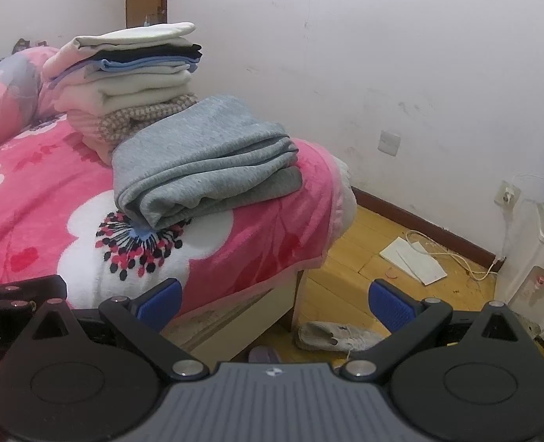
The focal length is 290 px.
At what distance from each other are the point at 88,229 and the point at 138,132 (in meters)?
0.195

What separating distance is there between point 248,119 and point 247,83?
1083mm

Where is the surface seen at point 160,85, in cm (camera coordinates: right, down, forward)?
(-19.6, -23.7, 45.5)

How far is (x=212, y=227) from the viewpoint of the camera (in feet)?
1.154

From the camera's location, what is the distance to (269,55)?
1.226 m

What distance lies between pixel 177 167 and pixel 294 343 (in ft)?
1.915

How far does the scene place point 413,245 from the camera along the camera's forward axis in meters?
1.045

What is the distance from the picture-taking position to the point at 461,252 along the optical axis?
3.281 ft

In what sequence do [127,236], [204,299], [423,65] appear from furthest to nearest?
[423,65]
[204,299]
[127,236]

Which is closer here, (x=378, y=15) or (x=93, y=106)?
(x=93, y=106)

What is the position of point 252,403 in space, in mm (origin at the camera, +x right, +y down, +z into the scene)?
(-4, 34, 47)

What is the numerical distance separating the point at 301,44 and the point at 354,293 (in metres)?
1.010

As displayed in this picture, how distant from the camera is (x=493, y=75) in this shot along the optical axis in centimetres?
66.1

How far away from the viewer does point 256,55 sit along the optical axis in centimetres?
126.9

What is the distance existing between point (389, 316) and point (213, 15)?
173.6 centimetres

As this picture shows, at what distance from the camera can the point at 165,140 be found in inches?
15.99

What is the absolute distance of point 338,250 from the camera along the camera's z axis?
1028mm

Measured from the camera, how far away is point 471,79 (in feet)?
2.378

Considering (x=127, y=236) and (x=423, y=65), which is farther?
(x=423, y=65)

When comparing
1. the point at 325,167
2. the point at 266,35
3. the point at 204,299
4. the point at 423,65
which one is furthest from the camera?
the point at 266,35

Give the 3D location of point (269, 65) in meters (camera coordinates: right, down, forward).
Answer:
(-0.016, -0.728, 1.253)

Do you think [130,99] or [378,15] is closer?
[130,99]

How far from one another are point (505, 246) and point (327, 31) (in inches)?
42.68
